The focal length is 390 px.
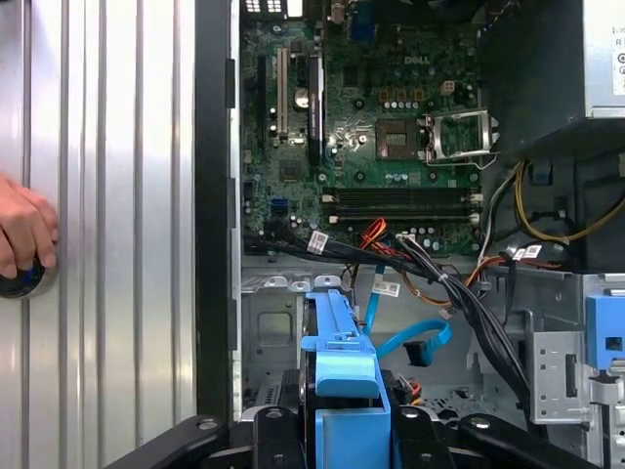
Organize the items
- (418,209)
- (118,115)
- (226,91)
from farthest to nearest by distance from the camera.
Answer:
(118,115) → (418,209) → (226,91)

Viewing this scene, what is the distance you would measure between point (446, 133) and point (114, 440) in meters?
0.47

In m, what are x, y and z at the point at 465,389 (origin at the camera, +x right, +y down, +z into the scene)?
(0.165, 0.160, 0.409)

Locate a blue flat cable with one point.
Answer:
[410, 342]

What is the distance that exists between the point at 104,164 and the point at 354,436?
40.6 cm

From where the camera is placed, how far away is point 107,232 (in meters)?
0.41

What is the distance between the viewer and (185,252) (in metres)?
0.41

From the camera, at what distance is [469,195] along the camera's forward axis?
1.263ft

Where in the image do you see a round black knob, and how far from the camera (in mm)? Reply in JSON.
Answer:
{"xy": [20, 279], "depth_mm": 374}

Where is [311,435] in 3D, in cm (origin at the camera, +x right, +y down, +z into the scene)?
(0.0, 5.6, 11.0)

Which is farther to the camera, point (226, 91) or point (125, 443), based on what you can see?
point (125, 443)

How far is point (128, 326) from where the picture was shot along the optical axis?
1.344 feet

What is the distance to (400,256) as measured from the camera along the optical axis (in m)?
0.34

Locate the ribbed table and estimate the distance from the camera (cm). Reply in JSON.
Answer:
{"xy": [118, 195], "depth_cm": 41.1}

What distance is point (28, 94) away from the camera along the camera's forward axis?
0.41m

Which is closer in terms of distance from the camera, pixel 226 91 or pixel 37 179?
pixel 226 91

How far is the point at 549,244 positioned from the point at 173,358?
41.4cm

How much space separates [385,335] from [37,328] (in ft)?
1.22

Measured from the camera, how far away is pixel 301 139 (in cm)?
39.6

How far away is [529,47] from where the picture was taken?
1.066 ft
